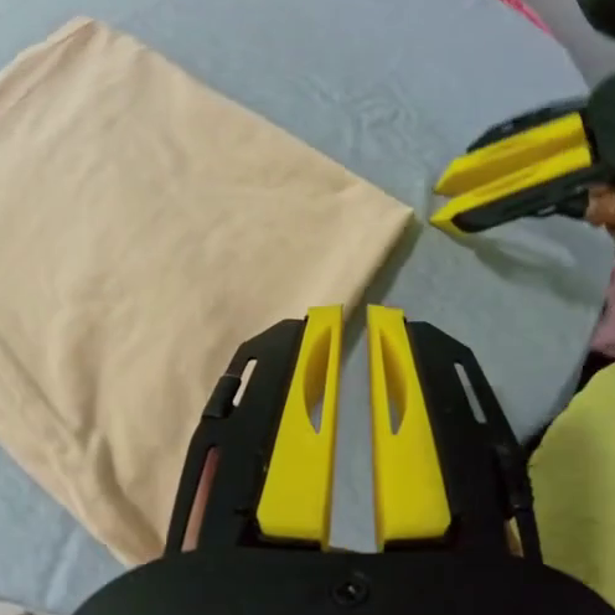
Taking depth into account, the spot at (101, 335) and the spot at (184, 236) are 11.0 cm apart.
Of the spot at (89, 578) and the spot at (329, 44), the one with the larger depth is the spot at (329, 44).
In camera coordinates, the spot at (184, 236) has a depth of 29.9 cm.
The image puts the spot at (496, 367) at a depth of 32.7 cm.
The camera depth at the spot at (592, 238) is 39.6 cm.
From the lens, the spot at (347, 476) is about 28.5 cm away.
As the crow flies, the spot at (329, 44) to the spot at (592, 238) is 47.5 cm.
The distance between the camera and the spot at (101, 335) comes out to 26.7 cm.
